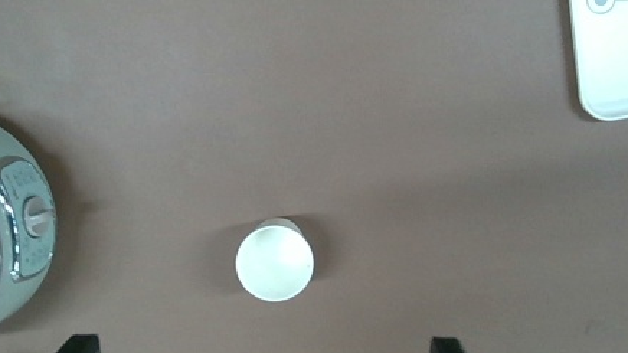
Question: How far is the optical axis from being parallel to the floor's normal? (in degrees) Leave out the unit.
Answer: 9

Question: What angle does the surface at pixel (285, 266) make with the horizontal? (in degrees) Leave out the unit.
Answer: 1

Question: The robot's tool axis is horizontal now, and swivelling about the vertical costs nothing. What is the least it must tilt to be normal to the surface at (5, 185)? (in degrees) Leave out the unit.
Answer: 10

